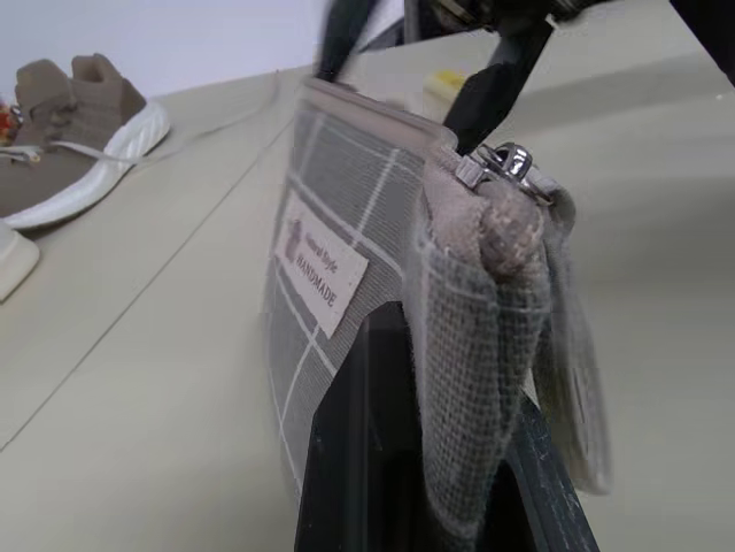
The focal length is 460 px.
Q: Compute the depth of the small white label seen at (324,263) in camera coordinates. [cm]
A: ~13.8 centimetres
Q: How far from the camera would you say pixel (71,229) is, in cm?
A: ~40.9 centimetres
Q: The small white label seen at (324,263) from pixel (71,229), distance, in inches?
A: ~14.7 inches
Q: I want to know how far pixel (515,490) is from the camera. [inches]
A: ~2.3 inches
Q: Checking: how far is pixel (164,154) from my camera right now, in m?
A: ~0.500 metres
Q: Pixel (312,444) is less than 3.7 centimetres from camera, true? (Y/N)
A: N
